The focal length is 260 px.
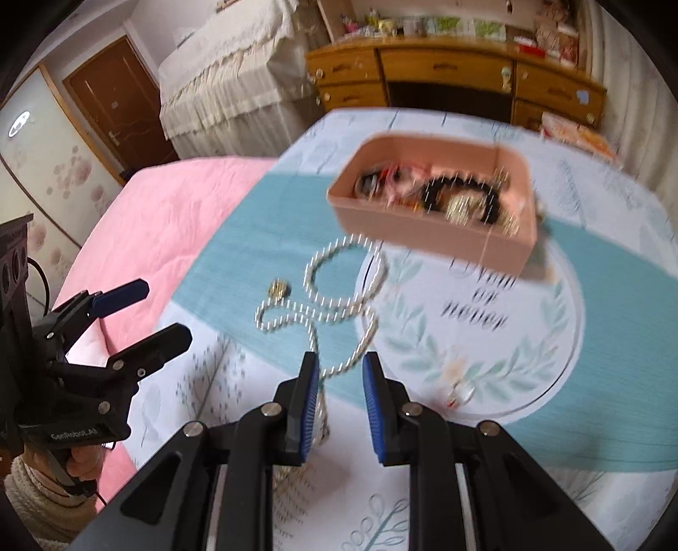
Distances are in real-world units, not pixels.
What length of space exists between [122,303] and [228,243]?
16.3cm

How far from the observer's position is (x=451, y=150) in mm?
230

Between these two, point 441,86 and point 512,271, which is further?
point 441,86

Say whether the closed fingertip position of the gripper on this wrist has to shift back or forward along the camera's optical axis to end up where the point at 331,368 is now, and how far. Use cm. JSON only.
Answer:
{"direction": "forward", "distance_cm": 5.9}

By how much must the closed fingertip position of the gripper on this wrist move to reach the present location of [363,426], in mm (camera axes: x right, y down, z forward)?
(15, 56, 33)

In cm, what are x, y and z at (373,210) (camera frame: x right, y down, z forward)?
(2.6, -6.5, 19.8)

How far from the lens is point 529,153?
245 mm

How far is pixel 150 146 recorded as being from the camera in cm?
204.5

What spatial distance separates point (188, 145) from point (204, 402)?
6.997 ft

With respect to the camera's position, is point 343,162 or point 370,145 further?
point 343,162

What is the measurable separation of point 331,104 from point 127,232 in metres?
1.05

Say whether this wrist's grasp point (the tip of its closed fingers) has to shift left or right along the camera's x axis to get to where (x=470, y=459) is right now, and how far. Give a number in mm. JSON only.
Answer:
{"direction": "right", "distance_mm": 38}

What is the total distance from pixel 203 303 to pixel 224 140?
60.78 inches

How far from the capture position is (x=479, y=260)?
18.7 centimetres

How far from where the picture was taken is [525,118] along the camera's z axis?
57.6 cm

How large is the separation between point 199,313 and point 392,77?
40.58 inches

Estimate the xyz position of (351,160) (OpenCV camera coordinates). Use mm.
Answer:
(11, -131, 236)

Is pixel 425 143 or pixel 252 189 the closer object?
pixel 425 143

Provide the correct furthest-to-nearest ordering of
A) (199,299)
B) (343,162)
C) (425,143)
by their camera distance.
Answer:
(343,162) → (199,299) → (425,143)

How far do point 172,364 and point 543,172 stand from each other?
0.50 metres

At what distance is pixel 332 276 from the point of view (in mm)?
230

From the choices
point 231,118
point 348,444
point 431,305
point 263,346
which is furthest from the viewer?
point 231,118

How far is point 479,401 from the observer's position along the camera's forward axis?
0.482 feet

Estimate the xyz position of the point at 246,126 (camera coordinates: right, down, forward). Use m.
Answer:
(-0.526, -0.929, 1.176)

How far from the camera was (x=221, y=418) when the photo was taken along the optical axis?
0.19 m

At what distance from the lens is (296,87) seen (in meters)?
0.93

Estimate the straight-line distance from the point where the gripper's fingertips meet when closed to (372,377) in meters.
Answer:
0.03
